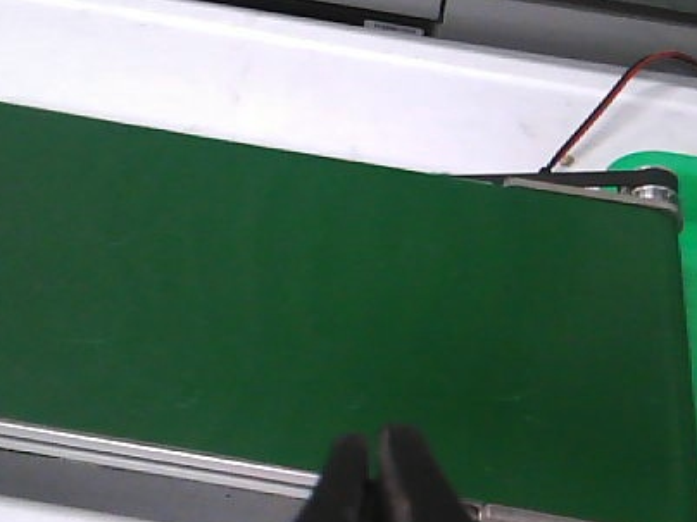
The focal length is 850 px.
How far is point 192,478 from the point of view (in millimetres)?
290

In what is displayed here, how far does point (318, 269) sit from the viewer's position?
339 mm

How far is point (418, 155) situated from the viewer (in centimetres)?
47.3

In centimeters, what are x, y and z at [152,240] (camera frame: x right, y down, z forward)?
(-7.8, -0.8, 34.2)

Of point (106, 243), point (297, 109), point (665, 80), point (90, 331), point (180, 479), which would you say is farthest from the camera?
point (665, 80)

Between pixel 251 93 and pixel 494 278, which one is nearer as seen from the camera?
pixel 494 278

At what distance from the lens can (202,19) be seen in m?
0.531

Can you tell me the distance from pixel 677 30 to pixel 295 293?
0.321 metres

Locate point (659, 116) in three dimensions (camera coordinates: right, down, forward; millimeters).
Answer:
(186, -86, 505)

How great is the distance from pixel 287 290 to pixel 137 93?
0.212 m

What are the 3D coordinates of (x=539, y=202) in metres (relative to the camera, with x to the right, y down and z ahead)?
(0.083, -0.025, 0.366)

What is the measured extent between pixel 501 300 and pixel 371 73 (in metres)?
0.223

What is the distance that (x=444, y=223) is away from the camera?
35.6cm

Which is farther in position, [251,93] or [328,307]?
[251,93]

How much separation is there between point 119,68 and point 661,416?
35.6cm

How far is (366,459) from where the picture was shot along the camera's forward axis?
103 mm

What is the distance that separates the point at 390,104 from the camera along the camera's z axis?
497 mm

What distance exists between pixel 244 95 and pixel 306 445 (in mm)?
260

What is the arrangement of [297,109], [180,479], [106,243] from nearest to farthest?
[180,479]
[106,243]
[297,109]

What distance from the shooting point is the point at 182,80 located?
19.57 inches

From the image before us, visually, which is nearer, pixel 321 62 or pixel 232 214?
pixel 232 214

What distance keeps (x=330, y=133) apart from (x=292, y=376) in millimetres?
205

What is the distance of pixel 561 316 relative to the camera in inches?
13.05
